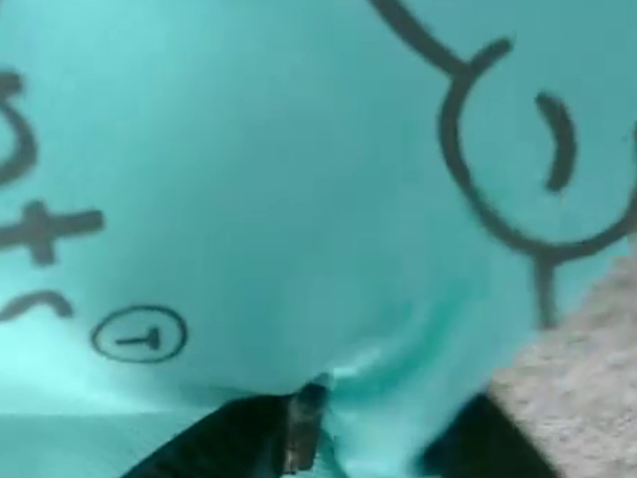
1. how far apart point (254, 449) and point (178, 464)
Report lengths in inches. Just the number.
0.5
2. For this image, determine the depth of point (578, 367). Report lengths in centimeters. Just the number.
11.4
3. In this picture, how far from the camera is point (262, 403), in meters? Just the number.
0.117
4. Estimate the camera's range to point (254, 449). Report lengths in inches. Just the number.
4.1
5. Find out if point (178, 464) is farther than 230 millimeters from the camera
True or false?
False.
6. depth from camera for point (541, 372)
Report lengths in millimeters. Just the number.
113
